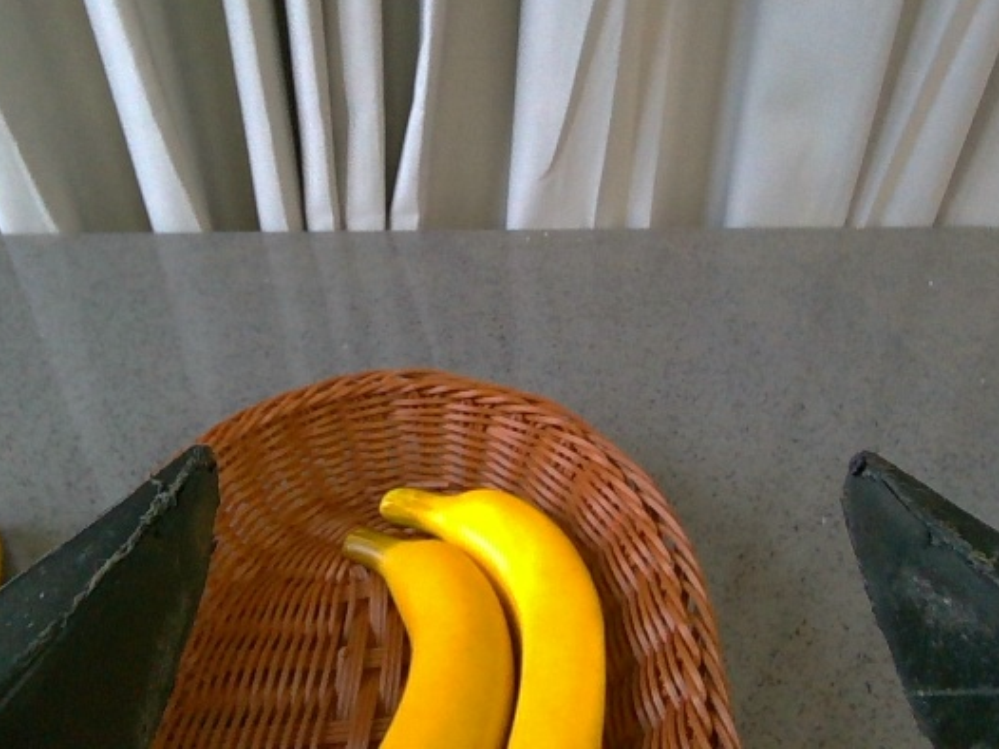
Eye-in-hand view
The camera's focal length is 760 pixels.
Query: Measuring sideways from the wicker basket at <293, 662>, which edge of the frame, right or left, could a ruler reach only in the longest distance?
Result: Right
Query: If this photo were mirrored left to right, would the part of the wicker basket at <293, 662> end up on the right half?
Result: Yes
